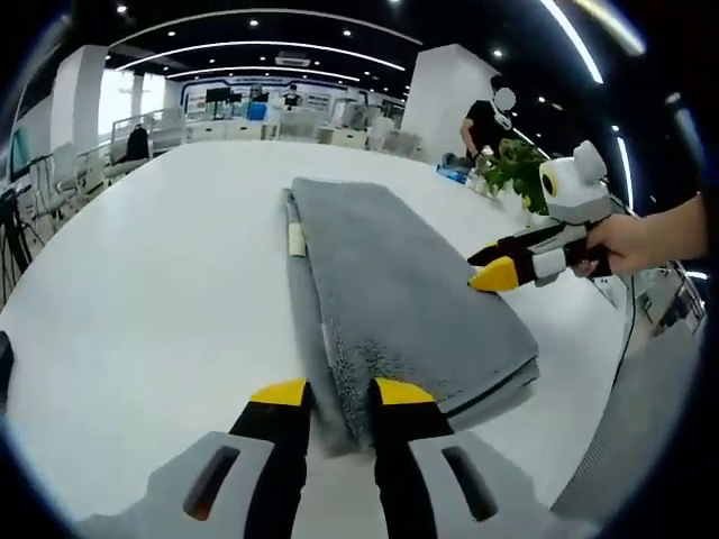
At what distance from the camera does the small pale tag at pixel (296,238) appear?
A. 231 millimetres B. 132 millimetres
A.
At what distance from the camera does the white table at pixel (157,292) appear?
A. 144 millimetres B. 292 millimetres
A.
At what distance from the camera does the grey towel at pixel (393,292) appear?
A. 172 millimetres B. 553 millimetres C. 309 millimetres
A.
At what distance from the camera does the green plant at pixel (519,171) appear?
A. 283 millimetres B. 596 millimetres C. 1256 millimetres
B.
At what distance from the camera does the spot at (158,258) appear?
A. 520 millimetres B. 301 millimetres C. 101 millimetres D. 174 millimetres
D.
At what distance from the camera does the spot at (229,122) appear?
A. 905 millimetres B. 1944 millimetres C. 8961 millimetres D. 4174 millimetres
B.
